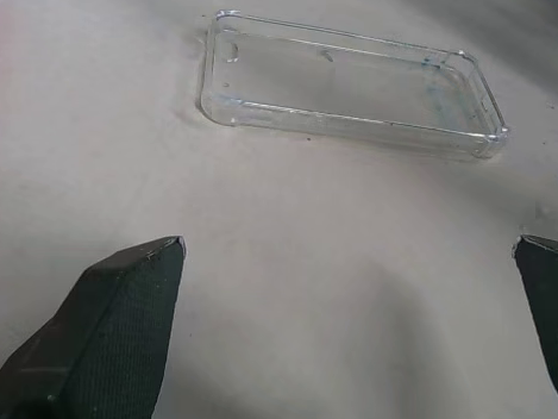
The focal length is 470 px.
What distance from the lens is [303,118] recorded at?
0.564 ft

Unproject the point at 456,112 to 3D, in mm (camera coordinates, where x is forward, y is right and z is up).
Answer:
(196, 75, 41)

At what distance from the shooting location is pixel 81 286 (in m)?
0.073

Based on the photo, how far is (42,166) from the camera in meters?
0.134

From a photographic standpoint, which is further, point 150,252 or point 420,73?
point 420,73

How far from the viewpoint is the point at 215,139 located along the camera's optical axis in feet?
0.512

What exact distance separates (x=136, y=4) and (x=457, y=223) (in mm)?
152

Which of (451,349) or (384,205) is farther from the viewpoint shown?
(384,205)

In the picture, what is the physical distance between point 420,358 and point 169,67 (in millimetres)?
131

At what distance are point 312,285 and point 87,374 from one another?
0.244 ft

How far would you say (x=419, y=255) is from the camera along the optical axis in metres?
0.142

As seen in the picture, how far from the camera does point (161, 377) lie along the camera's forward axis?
0.287 feet

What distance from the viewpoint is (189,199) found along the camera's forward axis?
138 mm

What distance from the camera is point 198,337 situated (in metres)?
0.112

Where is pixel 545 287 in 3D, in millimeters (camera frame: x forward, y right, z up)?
(85, 50, -15)

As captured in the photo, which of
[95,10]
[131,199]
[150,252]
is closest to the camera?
[150,252]

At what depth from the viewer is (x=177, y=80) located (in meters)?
0.171

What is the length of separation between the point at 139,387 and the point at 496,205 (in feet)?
0.448

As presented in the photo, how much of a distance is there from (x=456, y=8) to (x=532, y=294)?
21.8 cm

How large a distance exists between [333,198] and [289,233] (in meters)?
0.022

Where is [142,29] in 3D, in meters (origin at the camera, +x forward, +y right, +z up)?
(0.186, -0.052, 0.069)

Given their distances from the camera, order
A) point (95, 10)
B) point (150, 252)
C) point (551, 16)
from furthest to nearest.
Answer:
point (551, 16), point (95, 10), point (150, 252)

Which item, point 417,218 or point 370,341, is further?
point 417,218
